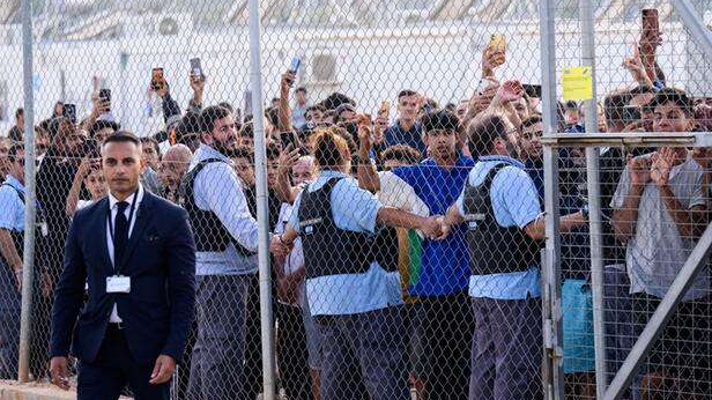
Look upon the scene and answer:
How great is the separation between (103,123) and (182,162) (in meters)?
1.32

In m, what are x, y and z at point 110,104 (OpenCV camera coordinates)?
(-1.95, -0.76, 21.77)

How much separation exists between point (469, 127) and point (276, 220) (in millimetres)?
2797

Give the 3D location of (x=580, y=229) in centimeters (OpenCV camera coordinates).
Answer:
(120, 16, 1457)

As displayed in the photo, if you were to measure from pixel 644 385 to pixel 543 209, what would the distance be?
1.31 metres

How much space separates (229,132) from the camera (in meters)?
17.8

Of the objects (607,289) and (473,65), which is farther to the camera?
(473,65)

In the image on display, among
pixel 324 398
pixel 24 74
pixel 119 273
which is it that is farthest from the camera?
pixel 24 74

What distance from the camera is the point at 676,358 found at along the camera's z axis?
13356 mm

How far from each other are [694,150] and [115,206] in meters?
2.85

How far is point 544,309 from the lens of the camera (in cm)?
1353

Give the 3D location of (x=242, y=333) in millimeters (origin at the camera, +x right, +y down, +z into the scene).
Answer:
(-710, 833, 17145)

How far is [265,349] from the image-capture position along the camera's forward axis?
16.3 meters

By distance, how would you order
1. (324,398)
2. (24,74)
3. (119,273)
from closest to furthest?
(119,273)
(324,398)
(24,74)

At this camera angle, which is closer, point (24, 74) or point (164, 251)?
point (164, 251)

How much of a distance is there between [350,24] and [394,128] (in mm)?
1676

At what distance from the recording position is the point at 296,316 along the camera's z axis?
58.0 ft

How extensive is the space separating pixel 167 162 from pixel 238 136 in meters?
0.93

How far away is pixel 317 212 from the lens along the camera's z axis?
51.9ft

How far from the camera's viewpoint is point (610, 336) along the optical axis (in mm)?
13473

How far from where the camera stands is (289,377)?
17610 millimetres

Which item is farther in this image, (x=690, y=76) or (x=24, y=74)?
(x=24, y=74)

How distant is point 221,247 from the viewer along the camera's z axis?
678 inches
